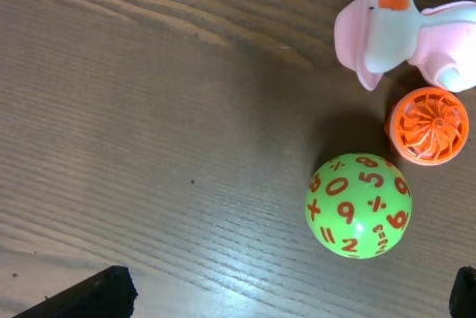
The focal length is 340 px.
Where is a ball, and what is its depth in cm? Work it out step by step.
Position in the image: (360, 195)
Endpoints: (306, 206), (411, 206)
Size in pixels = 411 − 306 = 105 px
Physical size ≈ 6.0 cm
Distance from the camera = focal length × physical size / size in pixels = 340 × 6.0 / 105 = 19.4 cm
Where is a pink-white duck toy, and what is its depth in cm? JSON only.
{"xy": [446, 37], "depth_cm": 19.6}
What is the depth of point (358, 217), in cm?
18.2
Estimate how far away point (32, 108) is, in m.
0.249
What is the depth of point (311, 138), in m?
0.246
